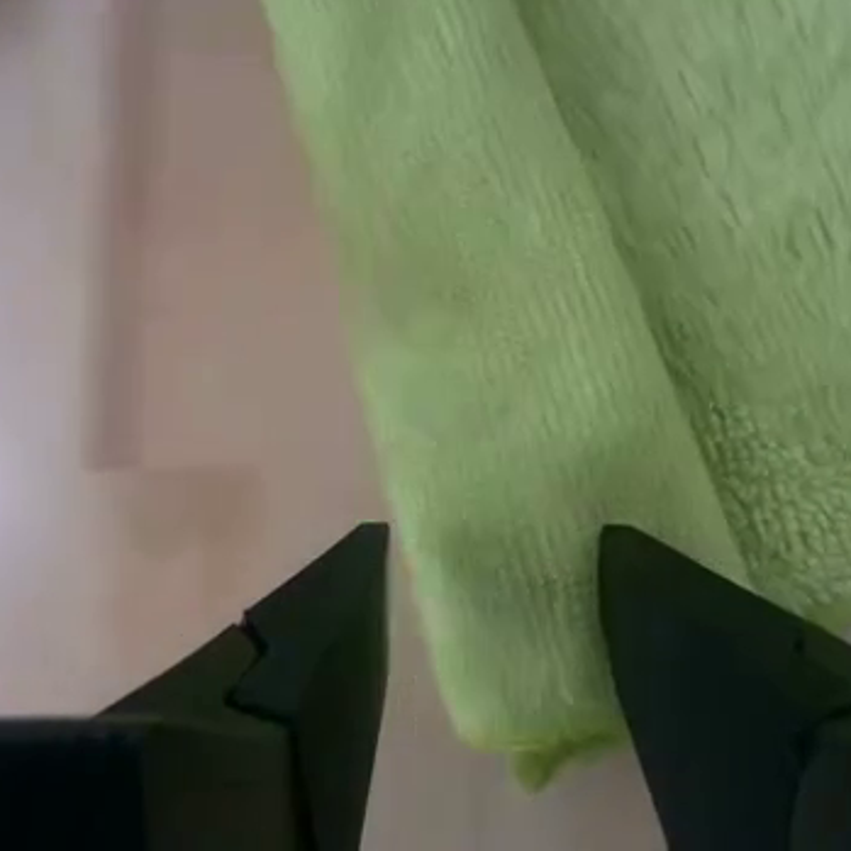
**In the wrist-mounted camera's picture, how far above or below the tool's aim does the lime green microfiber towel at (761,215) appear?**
Up by 4.3 centimeters.

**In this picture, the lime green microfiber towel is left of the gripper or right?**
Right.

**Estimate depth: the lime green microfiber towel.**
12.2 centimeters.

